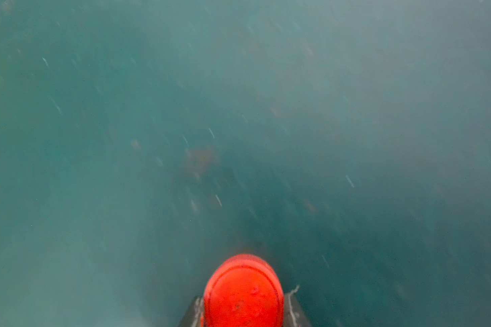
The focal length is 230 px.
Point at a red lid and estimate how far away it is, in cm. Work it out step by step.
Location: (244, 295)
Edges: (204, 305), (283, 305)
Size in pixels = 283 − 204 = 79 px
True size ≈ 2.9 cm
Distance from the camera = focal length × true size / size in pixels = 230 × 2.9 / 79 = 8.4 cm
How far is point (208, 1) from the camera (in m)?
0.14
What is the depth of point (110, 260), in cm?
10.8
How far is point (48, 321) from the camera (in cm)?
10.4
